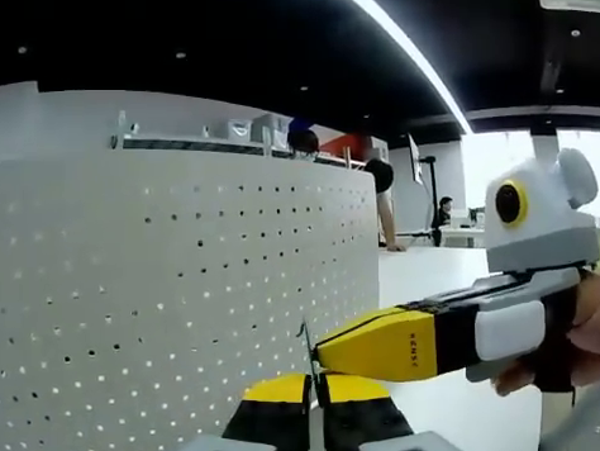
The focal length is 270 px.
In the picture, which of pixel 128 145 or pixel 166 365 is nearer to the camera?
pixel 166 365

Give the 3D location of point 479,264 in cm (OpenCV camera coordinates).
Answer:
(93.9, 18.5, 116.8)

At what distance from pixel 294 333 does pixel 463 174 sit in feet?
17.969

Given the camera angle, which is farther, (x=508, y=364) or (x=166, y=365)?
(x=166, y=365)

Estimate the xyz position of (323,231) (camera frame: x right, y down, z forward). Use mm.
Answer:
(33, 8, 379)

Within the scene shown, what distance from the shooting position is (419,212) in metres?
4.819

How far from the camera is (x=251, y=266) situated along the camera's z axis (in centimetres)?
28.7

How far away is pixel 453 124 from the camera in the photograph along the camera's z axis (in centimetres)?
433.6

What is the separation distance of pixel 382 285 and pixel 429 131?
4823mm

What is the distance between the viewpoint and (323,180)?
1.248 ft

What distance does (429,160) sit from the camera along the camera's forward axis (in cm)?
194.3

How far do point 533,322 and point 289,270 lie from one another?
0.922 feet

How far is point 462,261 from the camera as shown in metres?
1.273

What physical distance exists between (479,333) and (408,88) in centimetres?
414.1

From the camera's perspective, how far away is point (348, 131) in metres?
4.513

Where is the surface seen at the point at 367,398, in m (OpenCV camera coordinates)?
(0.024, 0.061, 0.079)

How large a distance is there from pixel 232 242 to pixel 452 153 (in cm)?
563.4

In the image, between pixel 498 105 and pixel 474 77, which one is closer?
pixel 474 77

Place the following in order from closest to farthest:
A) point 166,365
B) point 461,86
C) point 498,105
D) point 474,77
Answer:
point 166,365
point 474,77
point 461,86
point 498,105

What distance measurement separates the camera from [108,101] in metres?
1.943

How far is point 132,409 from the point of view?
17.1 cm

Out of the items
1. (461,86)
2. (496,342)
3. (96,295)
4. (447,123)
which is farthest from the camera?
(447,123)

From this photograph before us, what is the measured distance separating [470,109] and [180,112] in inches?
175.72
